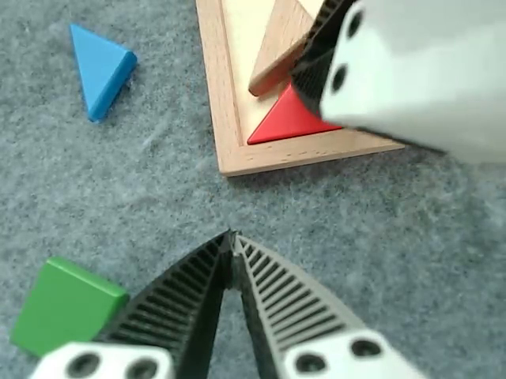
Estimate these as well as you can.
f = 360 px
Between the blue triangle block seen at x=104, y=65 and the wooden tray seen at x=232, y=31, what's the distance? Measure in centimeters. 5.5 centimetres
